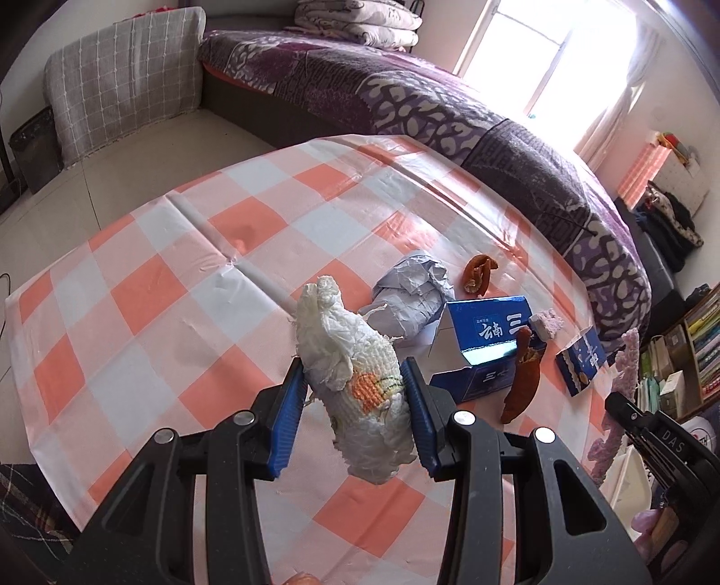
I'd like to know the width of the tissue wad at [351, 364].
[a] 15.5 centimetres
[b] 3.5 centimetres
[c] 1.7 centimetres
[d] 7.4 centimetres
b
